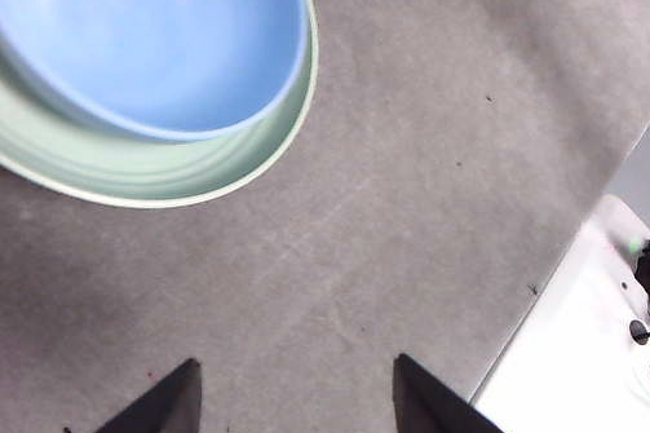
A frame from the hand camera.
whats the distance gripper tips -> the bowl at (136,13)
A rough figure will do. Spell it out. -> Twenty-eight centimetres
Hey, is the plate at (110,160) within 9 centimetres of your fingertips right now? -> No
